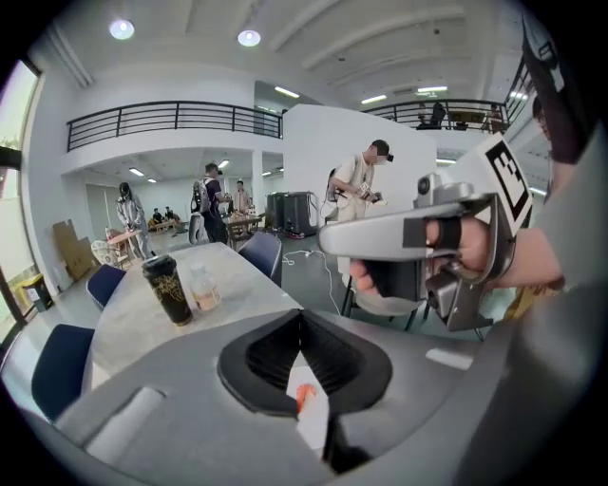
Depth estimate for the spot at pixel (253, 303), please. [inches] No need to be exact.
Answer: 16 inches.
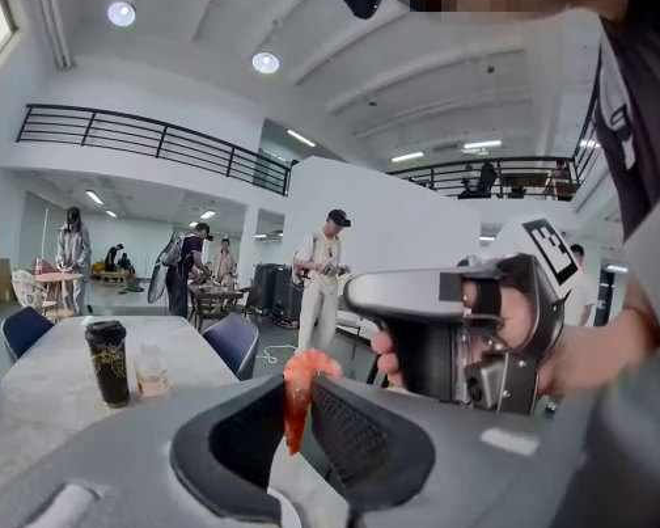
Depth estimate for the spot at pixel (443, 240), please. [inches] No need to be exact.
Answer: 94 inches.
